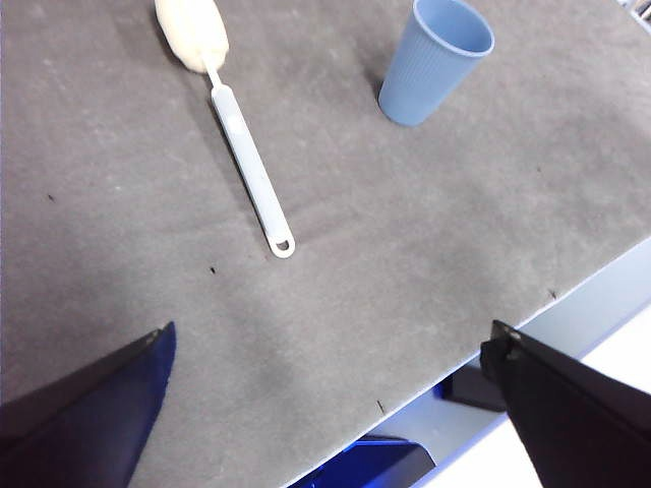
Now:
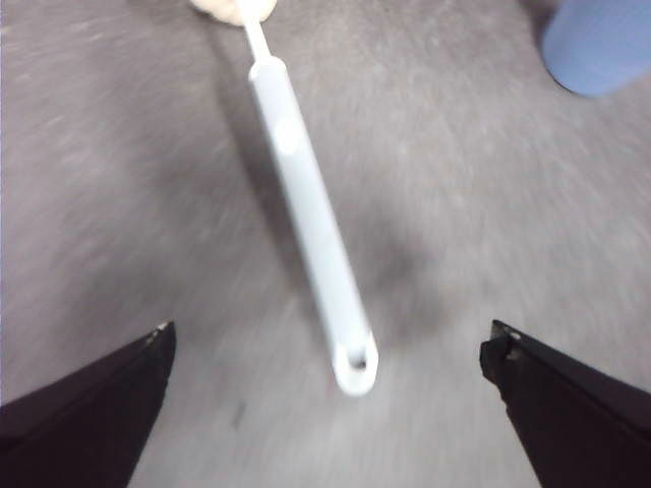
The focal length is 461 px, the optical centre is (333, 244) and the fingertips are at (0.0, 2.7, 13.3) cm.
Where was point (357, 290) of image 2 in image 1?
[280, 208]
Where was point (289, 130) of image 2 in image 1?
[236, 121]
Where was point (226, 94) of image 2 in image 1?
[193, 106]
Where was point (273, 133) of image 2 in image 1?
[226, 122]
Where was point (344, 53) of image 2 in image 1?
[264, 92]
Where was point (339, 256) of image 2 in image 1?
[269, 188]
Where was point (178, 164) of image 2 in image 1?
[166, 140]
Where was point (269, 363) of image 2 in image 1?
[229, 244]
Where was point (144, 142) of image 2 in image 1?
[144, 127]
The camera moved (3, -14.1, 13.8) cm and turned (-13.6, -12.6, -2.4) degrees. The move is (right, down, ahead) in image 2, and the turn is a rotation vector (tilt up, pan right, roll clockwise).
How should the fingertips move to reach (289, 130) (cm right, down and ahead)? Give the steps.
Match in image 1: (236, 121)
Lens distortion: small
With the camera's turn undone = (236, 121) rotated by (13.6, 12.6, 2.4) degrees = (343, -5)
Shift in y = -5 - 130 = -135 px
Pixels from centre = -5 - 244 = -249 px
Depth = (focal length × move down - pixels from centre × move ahead) / shift = (461 × (-14.1) - (-249) × 13.8) / (-135) = (-6500.1 - (-3436.2)) / (-135) = -3063.9 / (-135) = 22.7 cm
Right of the camera = (x - centre x) × depth / focal length = (289 - 333) × 22.7 / 461 = -2.2 cm
Down from the camera = (y - centre y) × depth / focal length = (130 - 244) × 22.7 / 461 = -5.6 cm
From the fingertips = (right, down, depth) - fingertips = (-2.2, -5.6, 22.7) - (0.0, 2.7, 13.3) = (-2.2, -8.3, 9.4) cm
Is that point where the fingertips would close? no
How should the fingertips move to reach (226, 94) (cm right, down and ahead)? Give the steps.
Match in image 1: (193, 106)
Lens distortion: small
With the camera's turn undone = (193, 106) rotated by (13.6, 12.6, 2.4) degrees = (298, -20)
Shift in y = -20 - 94 = -114 px
Pixels from centre = -20 - 244 = -264 px
Depth = (focal length × move down - pixels from centre × move ahead) / shift = (461 × (-14.1) - (-264) × 13.8) / (-114) = (-6500.1 - (-3643.2)) / (-114) = -2856.9 / (-114) = 25.1 cm
Right of the camera = (x - centre x) × depth / focal length = (226 - 333) × 25.1 / 461 = -5.8 cm
Down from the camera = (y - centre y) × depth / focal length = (94 - 244) × 25.1 / 461 = -8.2 cm
From the fingertips = (right, down, depth) - fingertips = (-5.8, -8.2, 25.1) - (0.0, 2.7, 13.3) = (-5.8, -10.9, 11.8) cm
Is that point where the fingertips would close? no
